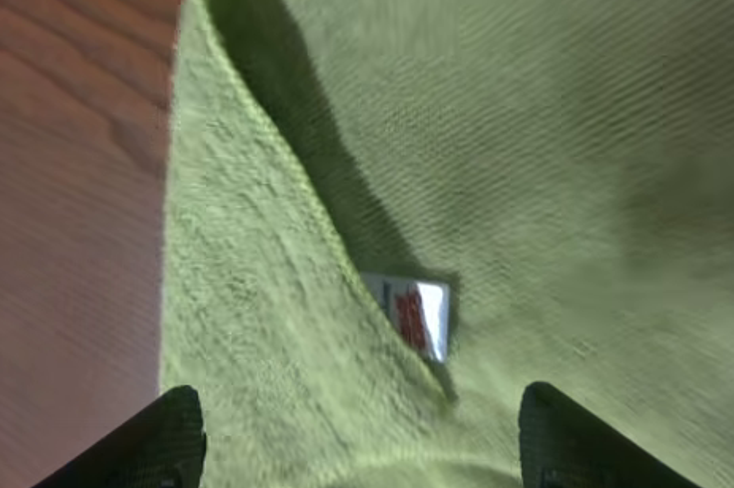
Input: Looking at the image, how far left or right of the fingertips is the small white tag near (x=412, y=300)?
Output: right by 0.016 metres
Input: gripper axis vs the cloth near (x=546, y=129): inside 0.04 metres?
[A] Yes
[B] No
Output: B
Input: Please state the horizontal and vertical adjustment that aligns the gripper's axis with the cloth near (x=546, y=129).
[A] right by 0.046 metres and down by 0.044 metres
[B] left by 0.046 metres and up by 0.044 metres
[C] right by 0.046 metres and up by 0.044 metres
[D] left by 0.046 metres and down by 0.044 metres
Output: C
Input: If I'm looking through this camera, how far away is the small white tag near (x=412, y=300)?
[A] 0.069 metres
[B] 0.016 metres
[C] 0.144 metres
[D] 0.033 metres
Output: C
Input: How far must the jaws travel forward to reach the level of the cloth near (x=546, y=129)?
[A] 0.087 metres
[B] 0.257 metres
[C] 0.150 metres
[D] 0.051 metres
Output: D
